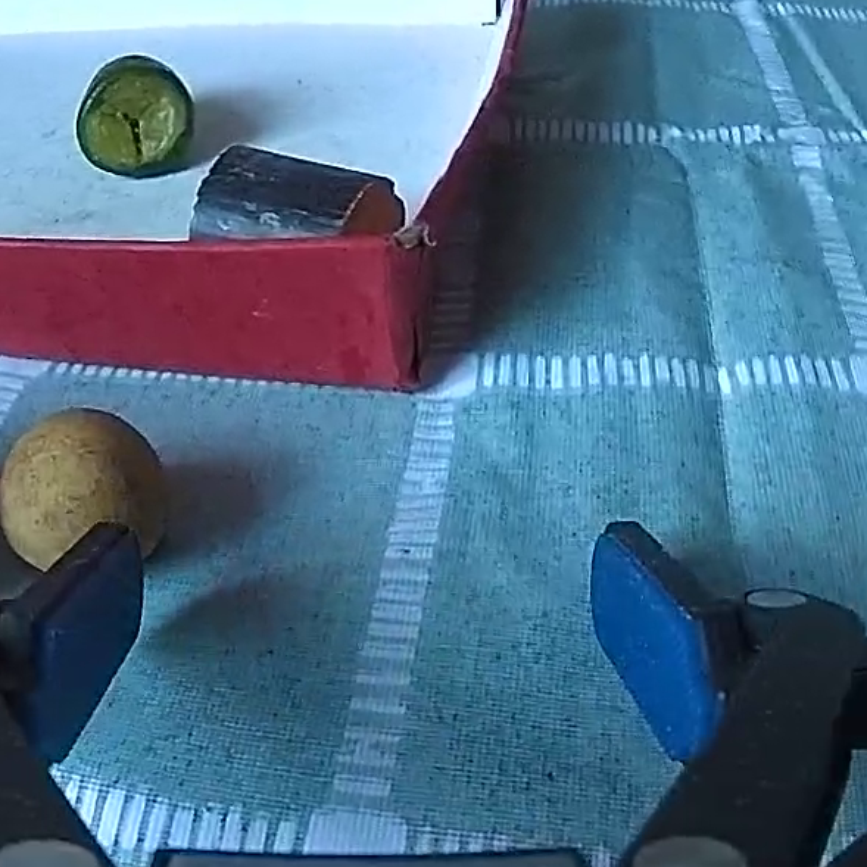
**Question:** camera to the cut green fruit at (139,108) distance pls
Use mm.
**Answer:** The depth is 286 mm.

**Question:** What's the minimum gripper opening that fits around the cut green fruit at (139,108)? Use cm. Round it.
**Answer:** Just about 3 cm.

